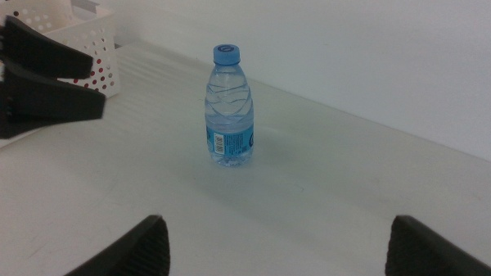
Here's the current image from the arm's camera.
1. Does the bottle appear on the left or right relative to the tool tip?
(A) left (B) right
A
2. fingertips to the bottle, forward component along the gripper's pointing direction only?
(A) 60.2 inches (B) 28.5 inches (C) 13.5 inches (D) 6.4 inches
C
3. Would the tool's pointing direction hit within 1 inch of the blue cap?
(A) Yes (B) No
B
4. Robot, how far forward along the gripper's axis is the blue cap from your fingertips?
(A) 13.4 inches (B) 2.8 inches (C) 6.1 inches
A
